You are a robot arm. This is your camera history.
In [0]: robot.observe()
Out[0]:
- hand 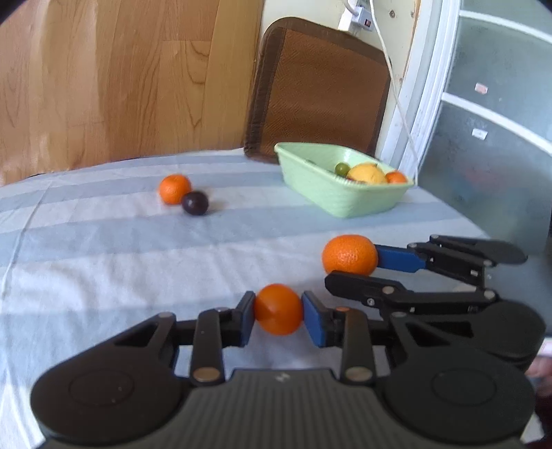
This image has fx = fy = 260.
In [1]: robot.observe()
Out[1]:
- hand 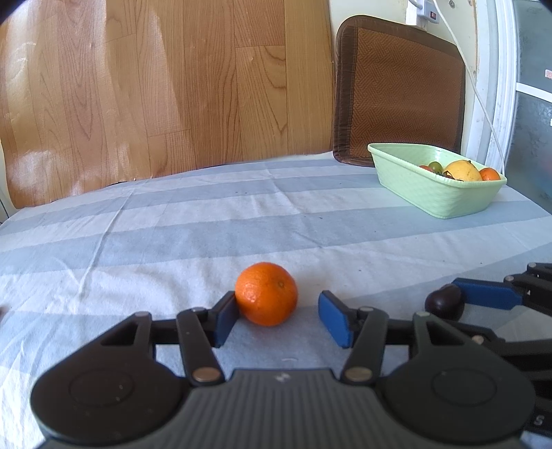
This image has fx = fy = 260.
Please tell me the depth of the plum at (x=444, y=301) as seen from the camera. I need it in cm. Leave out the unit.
13.5
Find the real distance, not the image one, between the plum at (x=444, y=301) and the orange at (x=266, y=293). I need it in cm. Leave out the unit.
11.1
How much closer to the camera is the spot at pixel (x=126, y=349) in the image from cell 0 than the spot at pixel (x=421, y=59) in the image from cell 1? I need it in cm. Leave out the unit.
32.8
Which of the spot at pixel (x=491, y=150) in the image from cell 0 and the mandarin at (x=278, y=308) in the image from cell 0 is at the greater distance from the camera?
spot at pixel (x=491, y=150) in the image from cell 0
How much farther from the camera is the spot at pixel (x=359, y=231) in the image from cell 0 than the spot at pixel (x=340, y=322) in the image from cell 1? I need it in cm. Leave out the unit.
18.5
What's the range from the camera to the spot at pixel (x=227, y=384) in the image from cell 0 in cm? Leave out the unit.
5.5
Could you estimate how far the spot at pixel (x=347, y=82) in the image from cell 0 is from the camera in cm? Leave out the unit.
50.0
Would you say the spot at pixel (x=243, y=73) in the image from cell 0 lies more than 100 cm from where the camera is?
No
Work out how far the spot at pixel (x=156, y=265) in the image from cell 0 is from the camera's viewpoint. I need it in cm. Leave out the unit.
19.1
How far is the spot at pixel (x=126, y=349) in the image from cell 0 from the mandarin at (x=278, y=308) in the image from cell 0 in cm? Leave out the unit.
8.2
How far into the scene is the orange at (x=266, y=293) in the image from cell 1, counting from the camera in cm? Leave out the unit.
13.6
